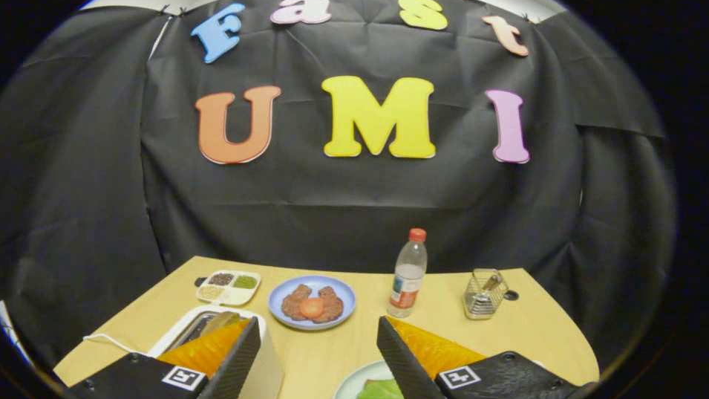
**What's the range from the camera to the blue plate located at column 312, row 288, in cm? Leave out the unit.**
55.7

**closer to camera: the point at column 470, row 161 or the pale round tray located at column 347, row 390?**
pale round tray located at column 347, row 390

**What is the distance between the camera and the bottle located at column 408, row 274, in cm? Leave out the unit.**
44.3

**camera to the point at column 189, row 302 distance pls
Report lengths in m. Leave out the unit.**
0.431

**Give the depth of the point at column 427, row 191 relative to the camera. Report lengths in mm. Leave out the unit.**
773

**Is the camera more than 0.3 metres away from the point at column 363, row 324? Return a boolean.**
true

